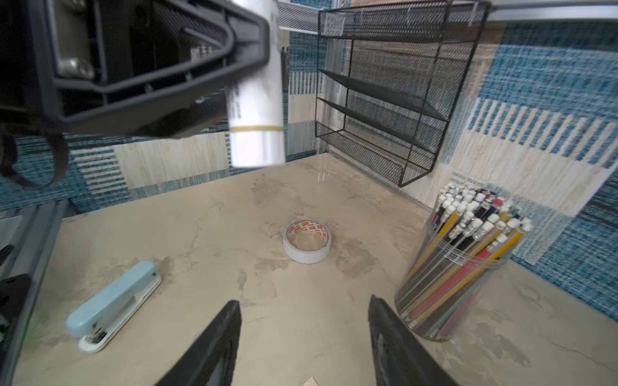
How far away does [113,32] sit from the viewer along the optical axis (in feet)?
0.27

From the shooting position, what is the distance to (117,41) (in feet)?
0.28

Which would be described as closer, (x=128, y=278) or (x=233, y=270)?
(x=128, y=278)

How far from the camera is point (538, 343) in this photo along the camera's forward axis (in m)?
0.30

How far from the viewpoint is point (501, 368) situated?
0.27 metres

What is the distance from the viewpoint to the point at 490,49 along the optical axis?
0.41 m

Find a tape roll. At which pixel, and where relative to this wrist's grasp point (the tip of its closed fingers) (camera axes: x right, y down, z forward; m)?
(306,240), offset (0.003, 0.043, 0.336)

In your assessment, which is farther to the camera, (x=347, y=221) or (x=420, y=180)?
(x=420, y=180)

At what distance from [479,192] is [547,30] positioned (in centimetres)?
32.6

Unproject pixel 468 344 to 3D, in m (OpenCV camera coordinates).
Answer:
(0.219, 0.195, 0.292)

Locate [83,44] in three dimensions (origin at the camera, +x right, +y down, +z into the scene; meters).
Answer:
(-0.081, -0.050, 0.079)

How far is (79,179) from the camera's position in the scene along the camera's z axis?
48.8cm

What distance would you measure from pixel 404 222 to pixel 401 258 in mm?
113

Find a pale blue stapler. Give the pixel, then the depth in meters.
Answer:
(113,306), 0.268 meters

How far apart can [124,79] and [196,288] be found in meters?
0.32

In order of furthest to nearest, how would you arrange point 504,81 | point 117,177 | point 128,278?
1. point 117,177
2. point 504,81
3. point 128,278

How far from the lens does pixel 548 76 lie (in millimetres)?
358

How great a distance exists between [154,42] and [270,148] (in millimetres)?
90

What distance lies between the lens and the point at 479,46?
0.42 metres
